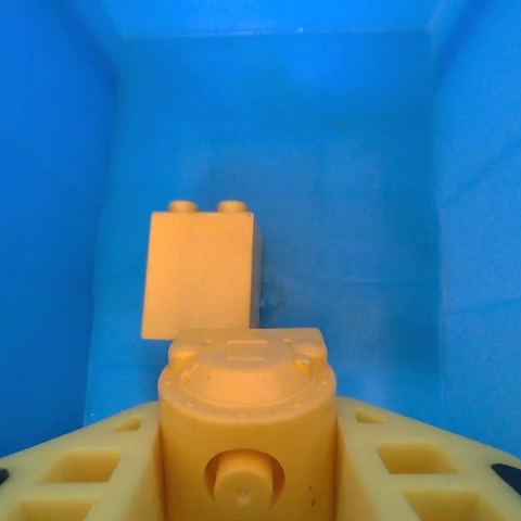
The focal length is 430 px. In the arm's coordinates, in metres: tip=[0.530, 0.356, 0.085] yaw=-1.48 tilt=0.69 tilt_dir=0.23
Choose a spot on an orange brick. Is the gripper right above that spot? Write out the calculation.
Orange brick: pixel (200, 274)
Where the gripper would land: (248, 421)
Error right in the picture ≈ -0.017 m
Error up in the picture ≈ 0.039 m
Picture right, in the arm's axes = (cos(yaw), sin(yaw)) = (cos(-1.48), sin(-1.48)) = (0.091, -0.996)
Picture up, in the arm's axes = (-sin(yaw), cos(yaw)) = (0.996, 0.091)
Move = error right × picture right + error up × picture up = -0.017 × (0.091, -0.996) + 0.039 × (0.996, 0.091) = (0.037, 0.020) m
New position = tip + move = (0.530, 0.356) + (0.037, 0.020) = (0.567, 0.376) m
Length of the move = √(0.037² + 0.020²) = 0.042 m
Lined up (within 0.02 m)? 0.042 ≥ 0.02, so no
